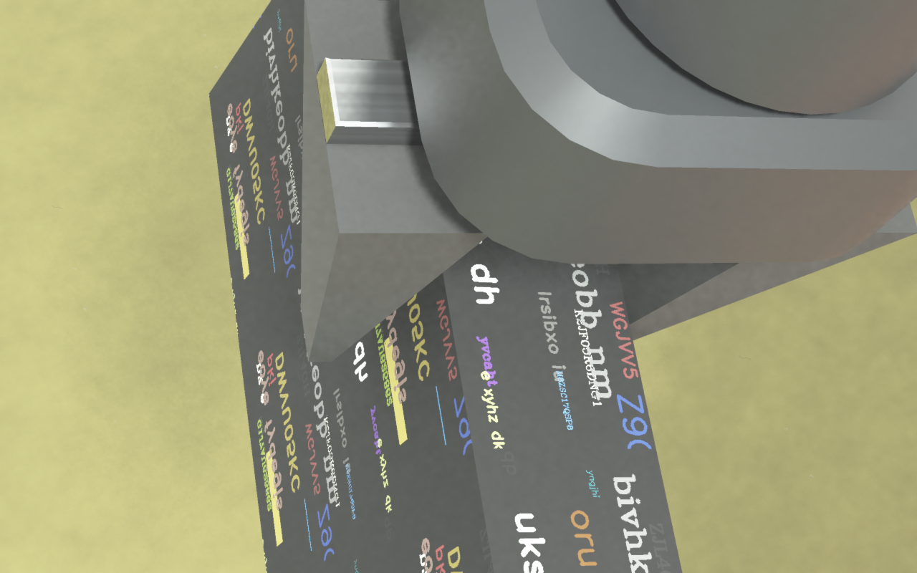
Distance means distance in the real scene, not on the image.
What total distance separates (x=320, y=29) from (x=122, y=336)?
146.0 centimetres

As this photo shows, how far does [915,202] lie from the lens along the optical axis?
5.873ft

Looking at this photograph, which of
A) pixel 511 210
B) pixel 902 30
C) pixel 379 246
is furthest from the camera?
pixel 379 246

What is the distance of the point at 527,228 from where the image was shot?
0.768 feet

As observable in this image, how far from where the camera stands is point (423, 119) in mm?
241

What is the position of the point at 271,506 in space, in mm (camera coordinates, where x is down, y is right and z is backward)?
(45, -39, -371)

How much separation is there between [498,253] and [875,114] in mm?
101

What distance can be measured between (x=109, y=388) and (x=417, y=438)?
1371mm

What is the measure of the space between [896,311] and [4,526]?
844 millimetres

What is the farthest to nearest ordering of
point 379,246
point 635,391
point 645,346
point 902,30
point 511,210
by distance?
point 645,346
point 635,391
point 379,246
point 511,210
point 902,30

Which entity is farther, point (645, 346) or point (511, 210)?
point (645, 346)

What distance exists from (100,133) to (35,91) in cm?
10.0

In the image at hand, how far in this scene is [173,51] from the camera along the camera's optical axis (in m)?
1.94

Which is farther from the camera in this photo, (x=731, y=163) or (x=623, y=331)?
(x=623, y=331)

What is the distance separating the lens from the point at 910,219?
27.8 cm

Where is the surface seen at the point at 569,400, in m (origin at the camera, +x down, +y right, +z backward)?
(0.020, 0.019, -0.308)

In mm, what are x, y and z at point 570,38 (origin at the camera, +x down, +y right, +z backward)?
(-30, 14, -216)

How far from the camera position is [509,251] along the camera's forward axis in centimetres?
31.6

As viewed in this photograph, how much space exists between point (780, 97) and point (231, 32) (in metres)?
1.78

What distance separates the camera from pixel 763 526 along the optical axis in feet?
5.08

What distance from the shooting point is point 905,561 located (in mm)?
1526

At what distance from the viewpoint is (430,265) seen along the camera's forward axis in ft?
0.87
